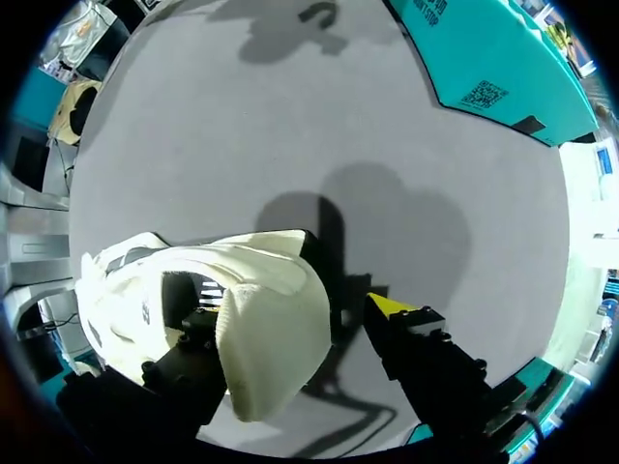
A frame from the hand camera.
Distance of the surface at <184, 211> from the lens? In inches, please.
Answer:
6.4 inches
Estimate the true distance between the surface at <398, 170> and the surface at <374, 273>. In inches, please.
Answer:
3.4 inches
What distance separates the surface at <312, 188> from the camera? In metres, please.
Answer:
0.158 metres
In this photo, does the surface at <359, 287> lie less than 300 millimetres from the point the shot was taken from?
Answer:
yes
